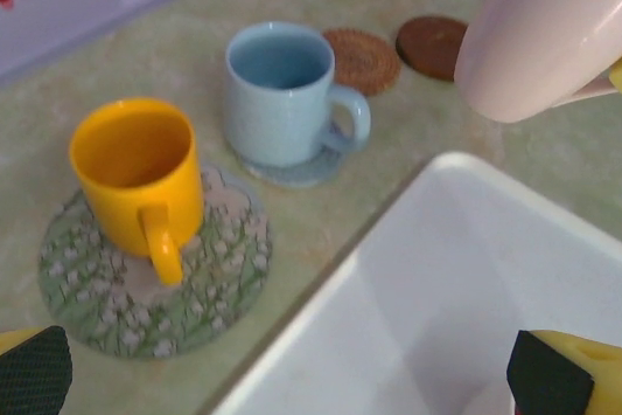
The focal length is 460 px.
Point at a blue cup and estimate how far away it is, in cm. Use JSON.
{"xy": [280, 92], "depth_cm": 34.9}
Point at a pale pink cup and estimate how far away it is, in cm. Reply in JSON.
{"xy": [551, 11], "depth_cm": 21.6}
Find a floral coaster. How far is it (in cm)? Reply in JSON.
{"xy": [207, 291], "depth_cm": 34.6}
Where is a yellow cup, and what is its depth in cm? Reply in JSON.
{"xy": [137, 172], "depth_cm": 37.4}
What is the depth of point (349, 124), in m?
0.46
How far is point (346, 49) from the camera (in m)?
0.52
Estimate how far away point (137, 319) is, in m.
0.33
